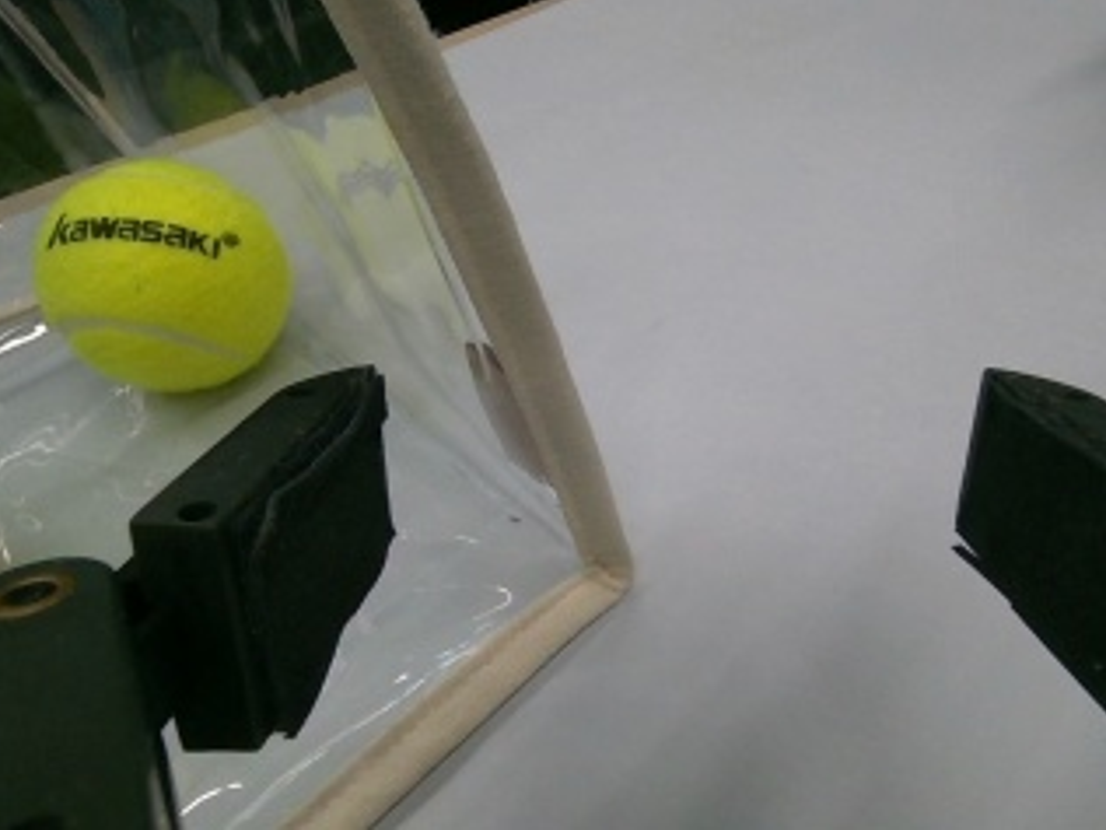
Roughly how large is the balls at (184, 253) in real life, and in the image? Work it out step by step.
Real span ≈ 6.1 cm
Edges: (83, 355), (244, 194)
Apparent span = √((244 - 83)² + (355 - 194)²) = 228 px
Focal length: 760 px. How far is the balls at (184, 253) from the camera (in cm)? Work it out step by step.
Distance = focal length · real span / apparent span = 760 · 6.1 / 228 = 20.3 cm
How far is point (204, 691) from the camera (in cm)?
6.9
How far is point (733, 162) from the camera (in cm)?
31.9
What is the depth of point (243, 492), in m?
0.070
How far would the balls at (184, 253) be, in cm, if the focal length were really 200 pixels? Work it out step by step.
Distance = focal length · real span / apparent span = 200 · 6.1 / 228 = 5.4 cm
